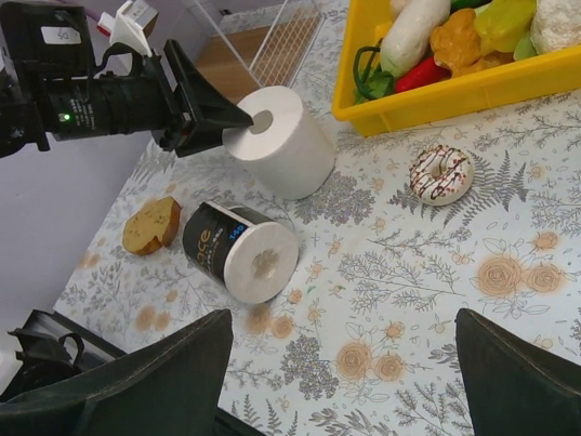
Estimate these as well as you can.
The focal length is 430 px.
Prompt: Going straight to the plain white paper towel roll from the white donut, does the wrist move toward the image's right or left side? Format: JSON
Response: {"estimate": "left"}

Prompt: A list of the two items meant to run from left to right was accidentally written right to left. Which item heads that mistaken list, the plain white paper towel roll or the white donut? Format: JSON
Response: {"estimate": "the white donut"}

